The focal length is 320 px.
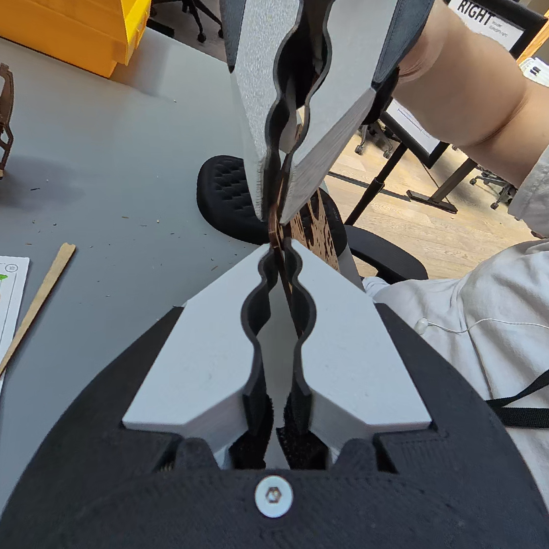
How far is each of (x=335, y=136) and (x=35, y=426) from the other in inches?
8.22

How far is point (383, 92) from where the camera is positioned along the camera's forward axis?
13.6cm

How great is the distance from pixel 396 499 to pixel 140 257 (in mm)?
257

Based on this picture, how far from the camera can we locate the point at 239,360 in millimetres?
78

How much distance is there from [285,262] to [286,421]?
15.4 cm

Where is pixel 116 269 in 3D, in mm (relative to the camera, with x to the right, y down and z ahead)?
(-121, -4, 250)

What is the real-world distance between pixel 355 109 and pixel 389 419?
0.113m

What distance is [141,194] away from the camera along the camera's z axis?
309mm

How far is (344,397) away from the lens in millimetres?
69

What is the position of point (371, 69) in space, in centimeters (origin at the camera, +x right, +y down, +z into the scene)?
(3.8, -8.0, 12.4)

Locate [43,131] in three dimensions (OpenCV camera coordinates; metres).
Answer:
(-0.214, -0.133, 0.303)

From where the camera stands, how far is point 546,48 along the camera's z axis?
190.48 inches

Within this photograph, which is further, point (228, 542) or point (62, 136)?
point (62, 136)

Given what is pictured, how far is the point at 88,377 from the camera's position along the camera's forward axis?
19.8 cm

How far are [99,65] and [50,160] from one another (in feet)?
0.589

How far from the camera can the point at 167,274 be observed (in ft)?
0.875

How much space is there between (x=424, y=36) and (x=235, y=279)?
0.186 m

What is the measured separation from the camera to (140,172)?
1.071 feet

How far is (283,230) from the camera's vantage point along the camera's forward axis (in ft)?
0.473
